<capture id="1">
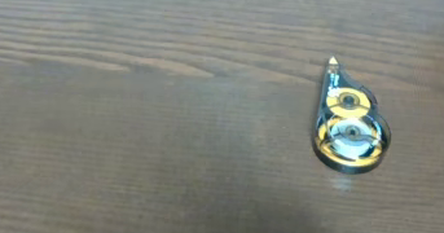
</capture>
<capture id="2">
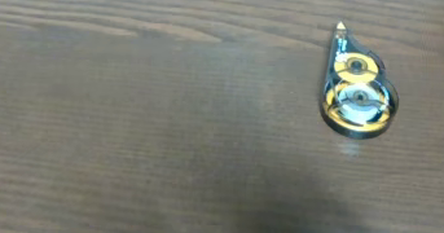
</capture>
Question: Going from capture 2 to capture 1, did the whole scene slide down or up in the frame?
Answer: down

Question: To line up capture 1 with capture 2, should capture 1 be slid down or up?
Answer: up

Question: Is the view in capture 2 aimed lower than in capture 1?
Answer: yes

